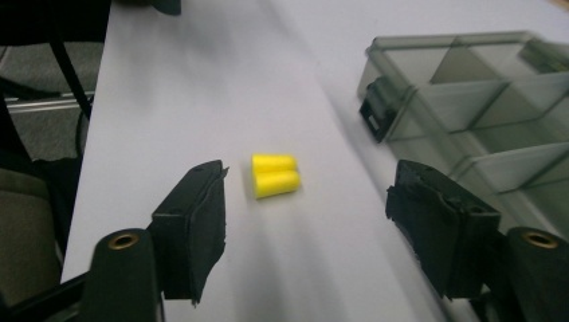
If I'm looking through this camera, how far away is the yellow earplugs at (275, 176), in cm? about 14.9 cm
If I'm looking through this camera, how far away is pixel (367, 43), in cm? about 26.2 cm
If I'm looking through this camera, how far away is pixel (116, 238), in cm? about 6.5 cm
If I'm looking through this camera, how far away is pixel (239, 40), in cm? about 24.5 cm
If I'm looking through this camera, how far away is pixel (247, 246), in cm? about 13.6 cm
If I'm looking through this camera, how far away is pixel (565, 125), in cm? about 19.8 cm
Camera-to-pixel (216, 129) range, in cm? about 18.1 cm
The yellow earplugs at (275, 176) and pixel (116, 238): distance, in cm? about 9.1 cm
